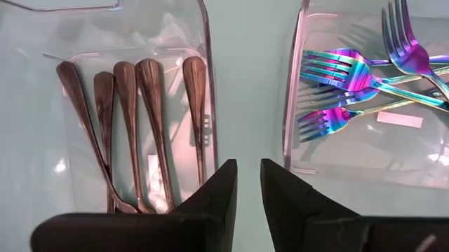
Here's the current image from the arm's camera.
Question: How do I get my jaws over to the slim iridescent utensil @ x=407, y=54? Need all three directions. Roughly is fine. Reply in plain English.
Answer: From the current fingertip position, the slim iridescent utensil @ x=407, y=54 is reached by moving 0.13 m to the right, 0.05 m up and 0.09 m forward.

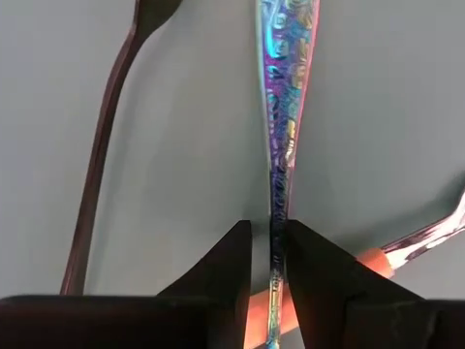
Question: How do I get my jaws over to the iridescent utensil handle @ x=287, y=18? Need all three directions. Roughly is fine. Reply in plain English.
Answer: From the current fingertip position, the iridescent utensil handle @ x=287, y=18 is reached by moving 0.00 m to the right, 0.07 m up and 0.00 m forward.

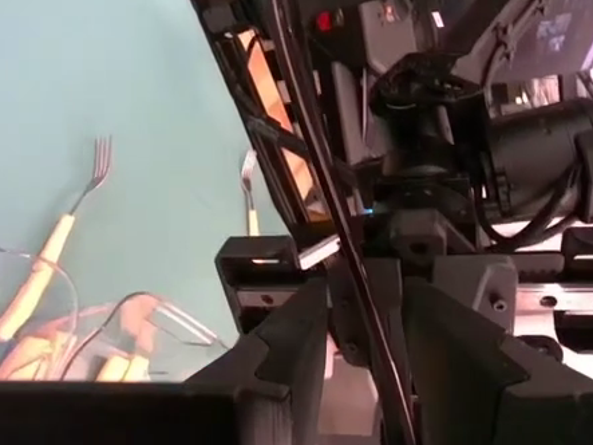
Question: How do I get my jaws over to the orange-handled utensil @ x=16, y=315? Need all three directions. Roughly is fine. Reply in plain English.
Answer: From the current fingertip position, the orange-handled utensil @ x=16, y=315 is reached by moving 0.25 m to the left, 0.13 m down and 0.19 m forward.

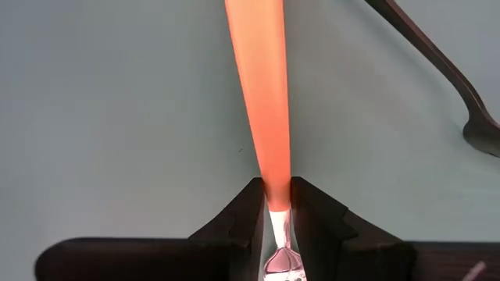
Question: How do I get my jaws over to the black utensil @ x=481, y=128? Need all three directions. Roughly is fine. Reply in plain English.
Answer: From the current fingertip position, the black utensil @ x=481, y=128 is reached by moving 0.09 m to the right, 0.02 m up and 0.01 m forward.

